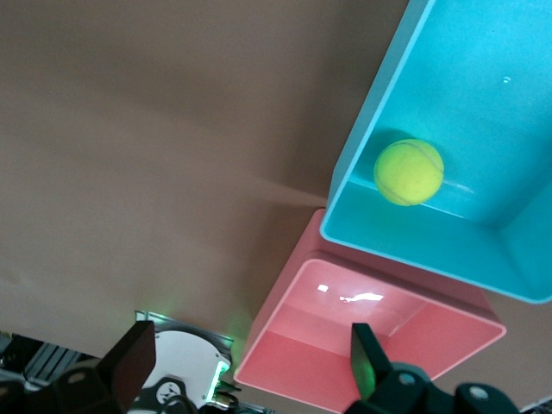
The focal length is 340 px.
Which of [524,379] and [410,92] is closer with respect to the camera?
[410,92]

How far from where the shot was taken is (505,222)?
0.414 meters

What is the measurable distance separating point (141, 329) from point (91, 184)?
0.368m

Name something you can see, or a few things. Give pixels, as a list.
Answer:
- blue bin (366,139)

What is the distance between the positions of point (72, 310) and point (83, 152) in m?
0.339

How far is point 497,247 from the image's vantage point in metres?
0.380

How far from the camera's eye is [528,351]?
0.560 meters

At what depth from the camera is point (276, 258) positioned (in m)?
0.512

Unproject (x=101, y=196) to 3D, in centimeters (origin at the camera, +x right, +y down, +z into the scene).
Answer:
(-24.1, -1.7, 45.3)

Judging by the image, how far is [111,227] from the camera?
48.4 centimetres

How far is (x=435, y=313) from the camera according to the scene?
489 mm

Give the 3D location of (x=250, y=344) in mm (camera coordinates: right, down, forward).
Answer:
(-39, 192, 468)

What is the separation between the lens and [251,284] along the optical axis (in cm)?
54.6

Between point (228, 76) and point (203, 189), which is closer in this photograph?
point (228, 76)

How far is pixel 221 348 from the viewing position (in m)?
0.645

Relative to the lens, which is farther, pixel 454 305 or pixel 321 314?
pixel 321 314

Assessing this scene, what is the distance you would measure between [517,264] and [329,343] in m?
0.344

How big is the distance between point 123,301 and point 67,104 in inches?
13.80
